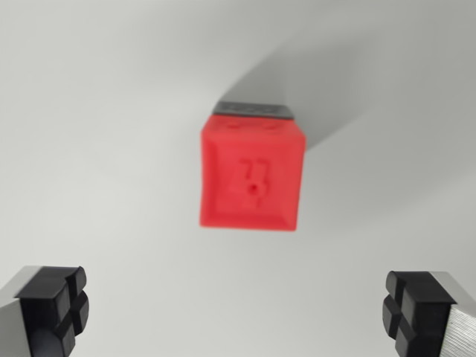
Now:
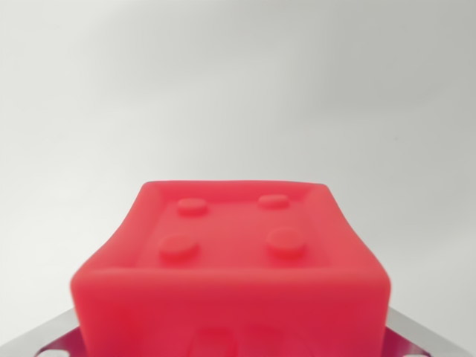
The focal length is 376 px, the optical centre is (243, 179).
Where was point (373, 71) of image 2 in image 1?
out of view
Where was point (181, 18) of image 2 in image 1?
out of view
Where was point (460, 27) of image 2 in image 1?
out of view
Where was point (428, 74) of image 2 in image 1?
out of view
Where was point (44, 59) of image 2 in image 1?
out of view
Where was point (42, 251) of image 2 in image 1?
[132, 79]
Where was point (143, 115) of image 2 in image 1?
out of view
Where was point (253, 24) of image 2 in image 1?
out of view
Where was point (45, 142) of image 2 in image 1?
out of view
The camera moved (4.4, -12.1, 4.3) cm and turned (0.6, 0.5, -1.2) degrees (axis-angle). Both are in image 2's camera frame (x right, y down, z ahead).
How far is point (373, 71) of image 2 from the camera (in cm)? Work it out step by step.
In image 1: out of view, so can't triangulate
Depth ≈ 21.0 cm
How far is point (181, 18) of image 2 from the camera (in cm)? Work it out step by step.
In image 1: out of view, so can't triangulate
Depth ≈ 20.3 cm
